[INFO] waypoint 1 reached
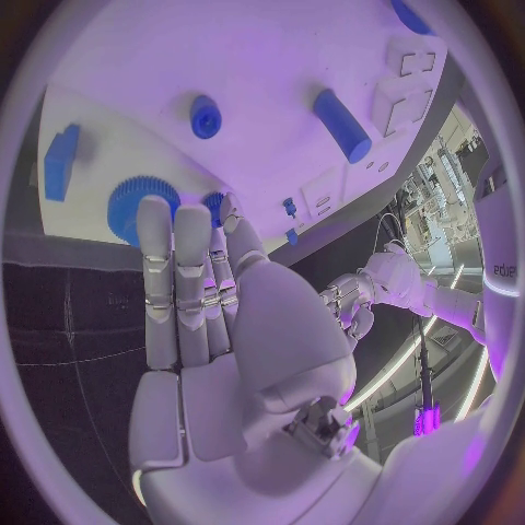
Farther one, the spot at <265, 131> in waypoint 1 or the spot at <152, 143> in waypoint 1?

spot at <265, 131> in waypoint 1

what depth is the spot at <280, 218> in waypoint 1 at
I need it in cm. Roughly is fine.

23

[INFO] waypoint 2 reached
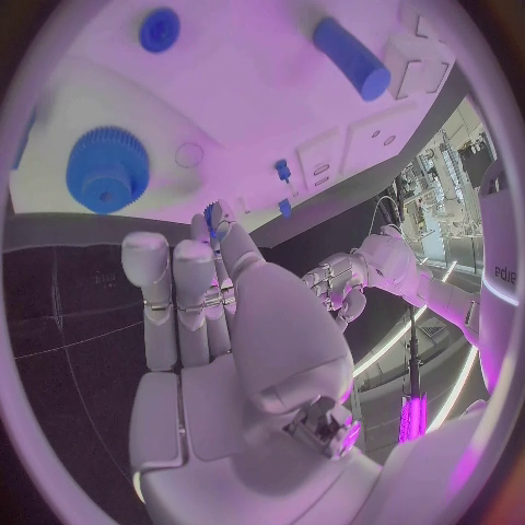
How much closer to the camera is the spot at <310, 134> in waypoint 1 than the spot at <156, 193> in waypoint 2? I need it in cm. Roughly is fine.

2

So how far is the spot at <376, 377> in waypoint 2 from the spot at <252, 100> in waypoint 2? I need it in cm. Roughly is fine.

385

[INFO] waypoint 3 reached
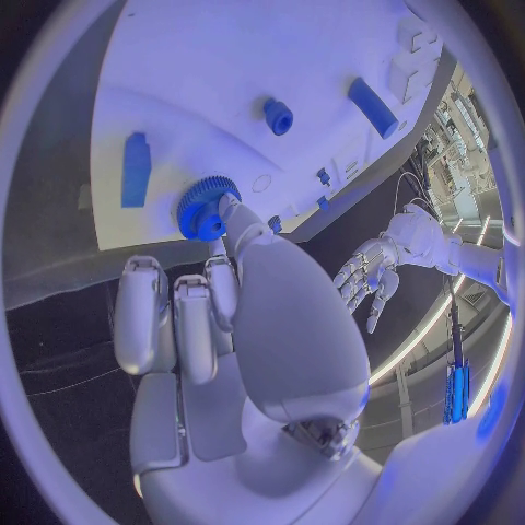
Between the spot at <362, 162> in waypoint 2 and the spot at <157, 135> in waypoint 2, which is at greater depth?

spot at <362, 162> in waypoint 2

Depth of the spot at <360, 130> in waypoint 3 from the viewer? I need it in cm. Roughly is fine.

13

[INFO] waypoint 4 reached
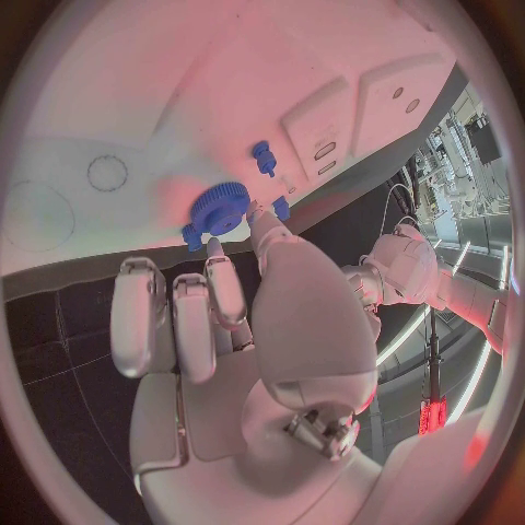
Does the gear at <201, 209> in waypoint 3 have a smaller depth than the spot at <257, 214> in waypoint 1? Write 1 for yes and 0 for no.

1

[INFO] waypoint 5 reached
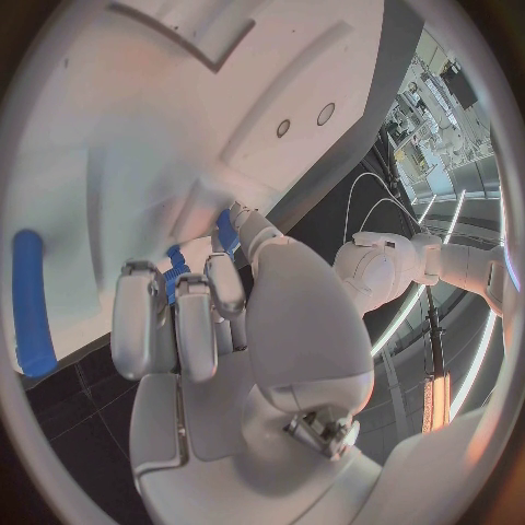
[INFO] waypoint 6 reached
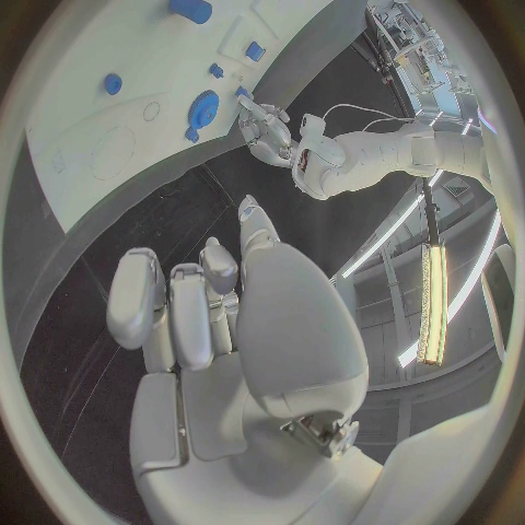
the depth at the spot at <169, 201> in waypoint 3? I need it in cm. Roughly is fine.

10

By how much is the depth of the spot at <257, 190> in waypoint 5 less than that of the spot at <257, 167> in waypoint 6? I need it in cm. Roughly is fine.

71

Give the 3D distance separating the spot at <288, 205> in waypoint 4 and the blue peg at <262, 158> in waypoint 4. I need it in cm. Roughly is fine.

11

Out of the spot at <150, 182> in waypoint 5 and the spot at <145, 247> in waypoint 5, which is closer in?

spot at <150, 182> in waypoint 5

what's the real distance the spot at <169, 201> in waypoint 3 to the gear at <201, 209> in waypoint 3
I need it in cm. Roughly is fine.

3

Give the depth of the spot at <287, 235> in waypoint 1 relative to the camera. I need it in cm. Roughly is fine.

30

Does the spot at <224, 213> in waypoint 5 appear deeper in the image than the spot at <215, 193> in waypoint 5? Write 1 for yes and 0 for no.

1

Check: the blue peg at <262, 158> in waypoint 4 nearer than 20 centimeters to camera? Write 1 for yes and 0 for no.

1

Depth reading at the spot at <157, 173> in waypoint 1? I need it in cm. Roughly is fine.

8

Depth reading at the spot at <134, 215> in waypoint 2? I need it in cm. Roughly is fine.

13

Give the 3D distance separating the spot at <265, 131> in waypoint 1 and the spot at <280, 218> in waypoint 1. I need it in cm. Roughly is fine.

15

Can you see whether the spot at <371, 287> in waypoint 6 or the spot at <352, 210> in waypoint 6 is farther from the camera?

spot at <371, 287> in waypoint 6

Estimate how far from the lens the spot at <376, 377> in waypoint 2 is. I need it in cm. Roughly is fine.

217

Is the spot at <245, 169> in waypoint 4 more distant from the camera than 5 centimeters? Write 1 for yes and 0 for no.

1

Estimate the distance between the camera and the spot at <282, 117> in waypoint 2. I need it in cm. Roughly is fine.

10

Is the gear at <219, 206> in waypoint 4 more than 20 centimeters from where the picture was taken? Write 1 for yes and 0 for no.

0

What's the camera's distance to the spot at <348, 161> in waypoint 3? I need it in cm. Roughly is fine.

18

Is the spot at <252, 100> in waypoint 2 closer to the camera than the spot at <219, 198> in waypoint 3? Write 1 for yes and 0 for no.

1

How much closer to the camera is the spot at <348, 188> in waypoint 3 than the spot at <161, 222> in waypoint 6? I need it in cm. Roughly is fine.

32

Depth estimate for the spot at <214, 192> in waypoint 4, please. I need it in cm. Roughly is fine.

11

